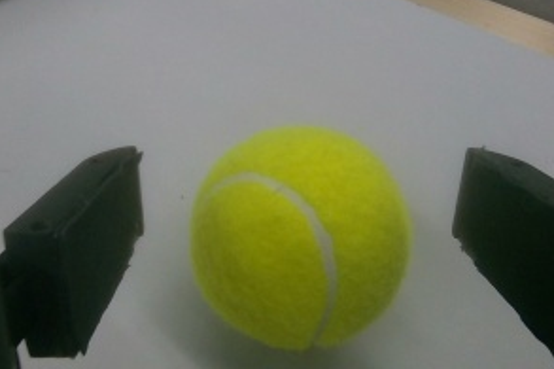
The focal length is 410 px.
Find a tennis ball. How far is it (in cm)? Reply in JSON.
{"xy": [299, 233], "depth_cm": 10.1}
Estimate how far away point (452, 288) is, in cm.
15.6
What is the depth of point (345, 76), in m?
0.239
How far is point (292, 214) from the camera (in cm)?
10.2
